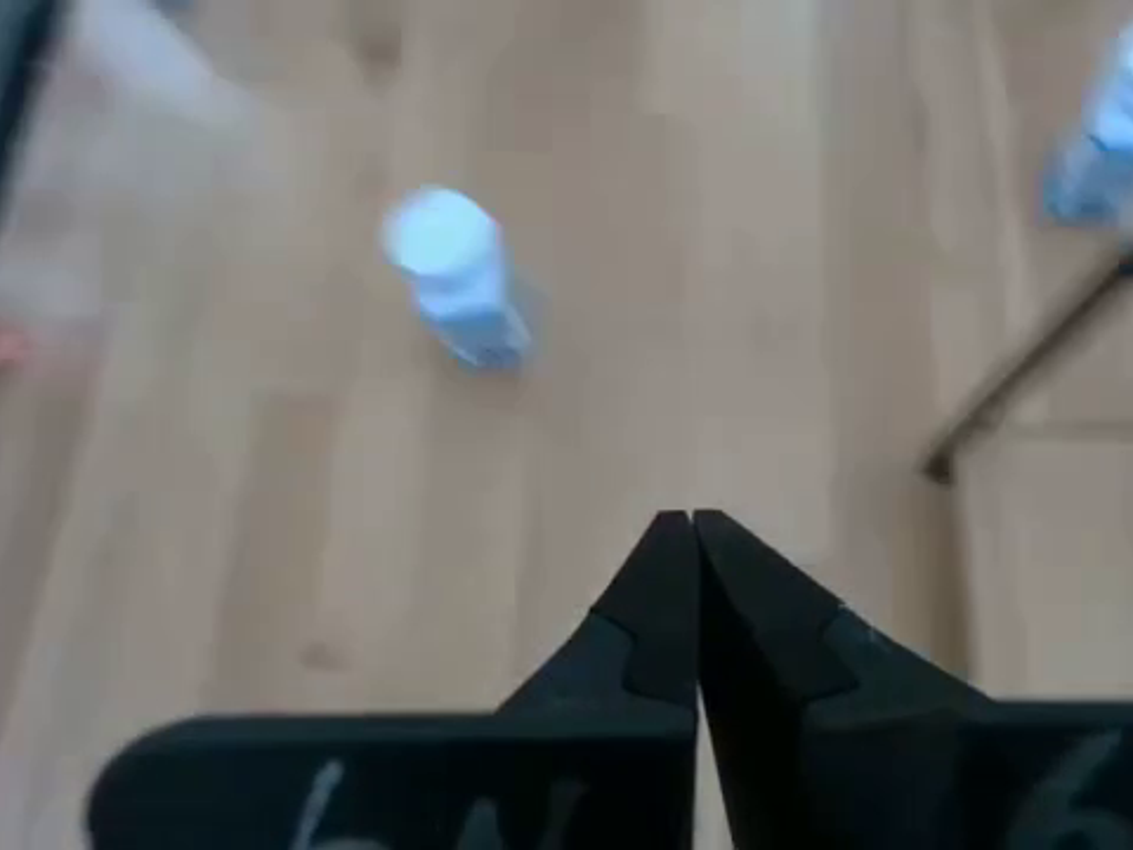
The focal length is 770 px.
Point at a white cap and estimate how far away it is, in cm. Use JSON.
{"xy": [442, 234], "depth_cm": 30.5}
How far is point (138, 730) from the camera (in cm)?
33.9
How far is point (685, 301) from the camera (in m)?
0.376
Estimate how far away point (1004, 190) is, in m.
0.376
